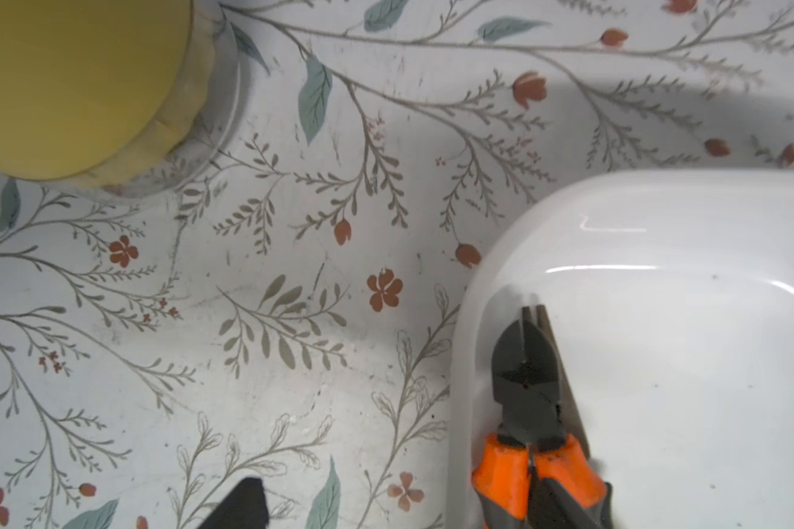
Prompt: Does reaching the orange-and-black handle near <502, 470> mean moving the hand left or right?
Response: Right.

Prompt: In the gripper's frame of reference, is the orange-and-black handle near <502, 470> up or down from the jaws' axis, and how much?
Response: 0.034 m down.

